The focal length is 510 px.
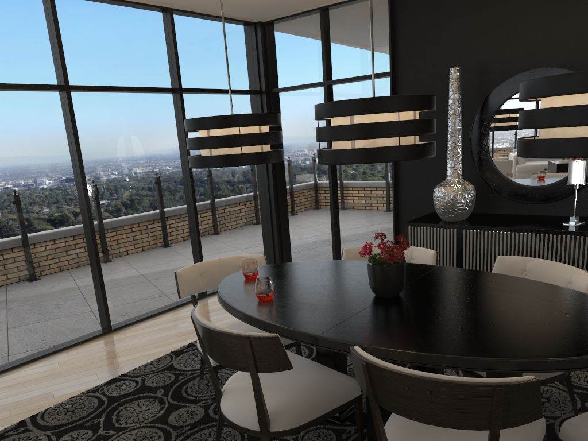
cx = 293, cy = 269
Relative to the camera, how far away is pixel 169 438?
2.74 m

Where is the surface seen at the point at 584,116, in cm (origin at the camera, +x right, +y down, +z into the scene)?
(90, -47, 156)

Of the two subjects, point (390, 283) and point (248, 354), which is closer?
point (248, 354)

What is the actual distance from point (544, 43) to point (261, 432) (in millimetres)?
3614

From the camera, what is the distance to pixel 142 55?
4431mm

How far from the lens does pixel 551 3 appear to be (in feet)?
12.5

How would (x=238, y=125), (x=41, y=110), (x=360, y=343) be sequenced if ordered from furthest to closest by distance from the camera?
(x=41, y=110), (x=238, y=125), (x=360, y=343)

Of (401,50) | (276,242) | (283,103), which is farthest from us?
(276,242)

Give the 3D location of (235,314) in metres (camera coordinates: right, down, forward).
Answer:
(-0.29, 0.22, 2.46)

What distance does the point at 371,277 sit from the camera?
2.42 meters

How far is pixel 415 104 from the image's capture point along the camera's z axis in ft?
6.76

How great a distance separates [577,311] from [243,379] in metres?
1.51

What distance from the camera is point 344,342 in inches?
77.0

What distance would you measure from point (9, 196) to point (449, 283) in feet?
10.4

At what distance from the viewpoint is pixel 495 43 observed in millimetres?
4099

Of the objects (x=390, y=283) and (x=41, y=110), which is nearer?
(x=390, y=283)

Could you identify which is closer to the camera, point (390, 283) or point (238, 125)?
point (390, 283)

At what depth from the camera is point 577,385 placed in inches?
117

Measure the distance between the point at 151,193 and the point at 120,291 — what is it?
942 mm

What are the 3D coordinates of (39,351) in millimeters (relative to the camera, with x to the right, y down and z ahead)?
(-2013, 655, 4015)

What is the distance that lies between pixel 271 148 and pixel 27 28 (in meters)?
2.62

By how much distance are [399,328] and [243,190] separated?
12.5 ft

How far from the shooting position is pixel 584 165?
11.9 ft
